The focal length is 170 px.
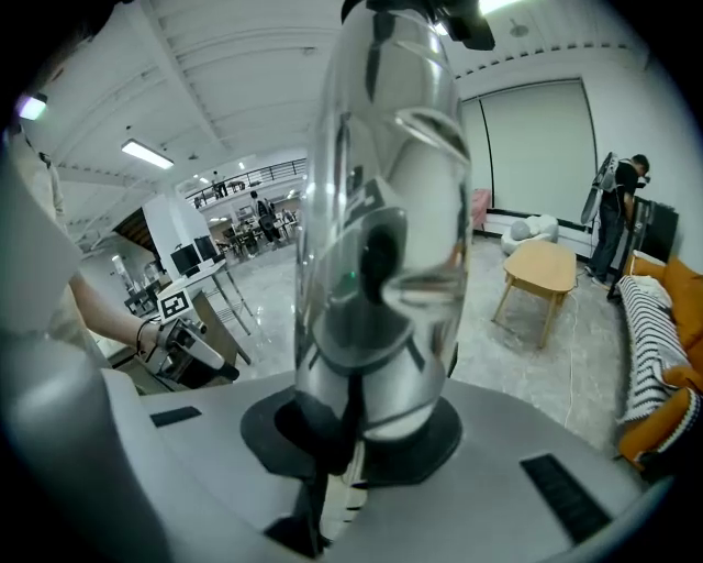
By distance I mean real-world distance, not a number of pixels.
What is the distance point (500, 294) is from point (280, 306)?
2425 mm

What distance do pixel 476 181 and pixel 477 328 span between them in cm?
294.9

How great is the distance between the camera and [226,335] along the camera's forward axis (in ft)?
3.463

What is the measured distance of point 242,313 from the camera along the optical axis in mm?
2026

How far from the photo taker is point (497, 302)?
119.0cm

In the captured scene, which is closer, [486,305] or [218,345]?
[218,345]

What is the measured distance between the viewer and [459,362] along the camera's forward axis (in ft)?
2.870

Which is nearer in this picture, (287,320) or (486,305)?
(486,305)

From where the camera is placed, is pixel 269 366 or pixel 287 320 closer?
pixel 269 366

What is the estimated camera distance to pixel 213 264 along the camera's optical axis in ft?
4.379

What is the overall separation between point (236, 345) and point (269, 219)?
4.076 m

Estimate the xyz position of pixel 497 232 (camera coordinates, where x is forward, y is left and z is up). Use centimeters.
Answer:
(235.2, -256.2, 86.3)

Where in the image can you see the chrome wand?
(383,221)

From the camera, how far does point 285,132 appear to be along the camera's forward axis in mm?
2723

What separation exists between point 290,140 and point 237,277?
11.564ft

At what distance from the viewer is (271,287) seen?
2596 millimetres

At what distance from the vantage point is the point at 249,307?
2140 millimetres

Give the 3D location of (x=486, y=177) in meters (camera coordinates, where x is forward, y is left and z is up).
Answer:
(2.221, -2.388, 1.856)
